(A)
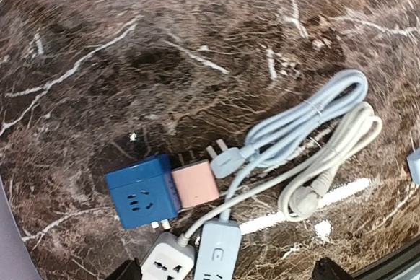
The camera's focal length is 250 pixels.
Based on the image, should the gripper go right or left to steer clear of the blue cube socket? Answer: right
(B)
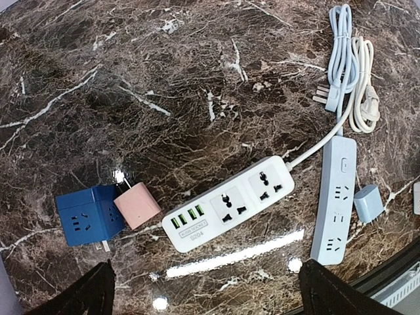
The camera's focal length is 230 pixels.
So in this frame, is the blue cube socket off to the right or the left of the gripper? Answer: left
